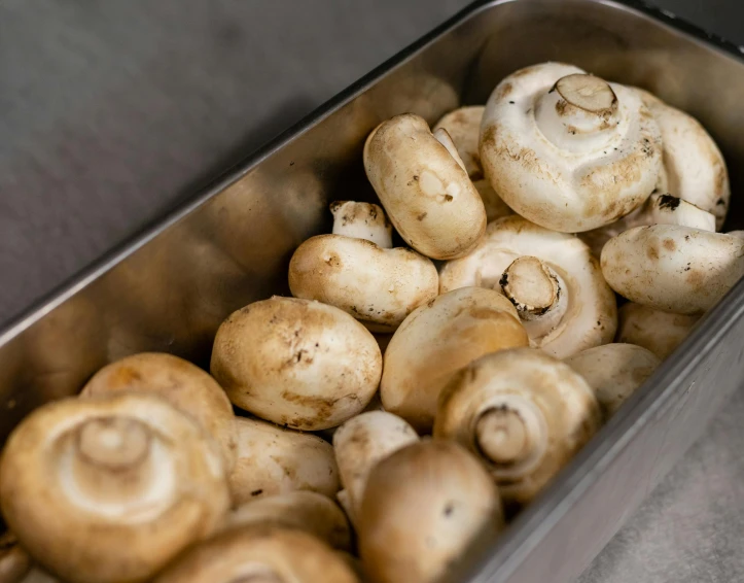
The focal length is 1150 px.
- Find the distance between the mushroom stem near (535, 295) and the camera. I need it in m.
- 0.310 metres.
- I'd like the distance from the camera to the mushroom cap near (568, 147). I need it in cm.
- Roughly 32.1 centimetres.
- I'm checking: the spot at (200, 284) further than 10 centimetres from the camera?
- yep
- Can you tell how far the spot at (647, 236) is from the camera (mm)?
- Estimated at 310 millimetres.
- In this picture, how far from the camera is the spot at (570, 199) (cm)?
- Maybe 31.7 centimetres.
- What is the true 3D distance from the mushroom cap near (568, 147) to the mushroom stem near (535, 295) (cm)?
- 4.4 centimetres or so.
